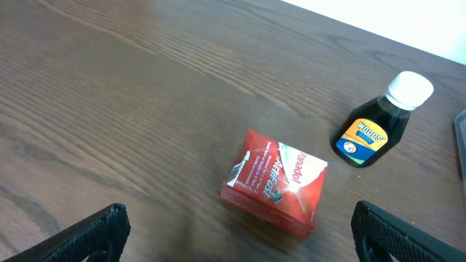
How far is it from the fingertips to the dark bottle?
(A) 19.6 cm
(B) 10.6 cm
A
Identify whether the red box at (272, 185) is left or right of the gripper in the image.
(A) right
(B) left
A
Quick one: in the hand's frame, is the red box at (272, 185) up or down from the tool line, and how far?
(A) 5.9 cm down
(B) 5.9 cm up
A
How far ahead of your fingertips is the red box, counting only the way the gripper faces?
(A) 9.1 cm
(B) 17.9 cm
A
